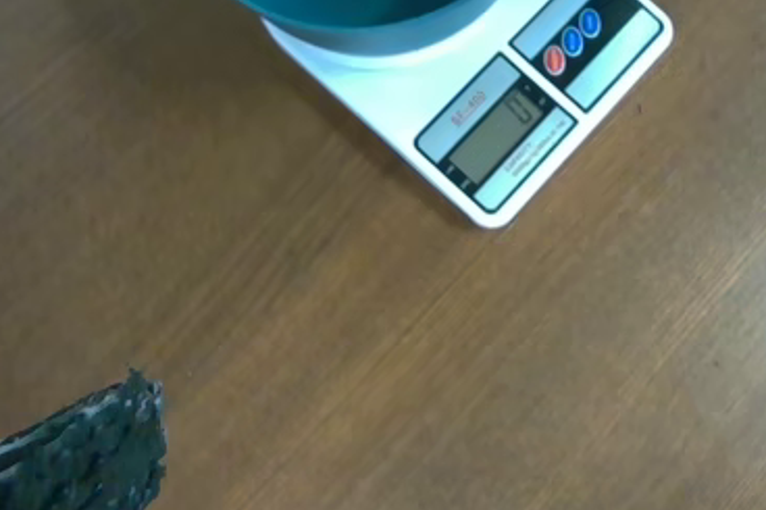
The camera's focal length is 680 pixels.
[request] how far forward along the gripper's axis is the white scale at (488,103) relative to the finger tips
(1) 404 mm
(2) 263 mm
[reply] 2
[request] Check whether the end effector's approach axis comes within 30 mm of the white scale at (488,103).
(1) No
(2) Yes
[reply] 1
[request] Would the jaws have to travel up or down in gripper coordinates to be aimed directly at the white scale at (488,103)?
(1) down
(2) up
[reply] 1
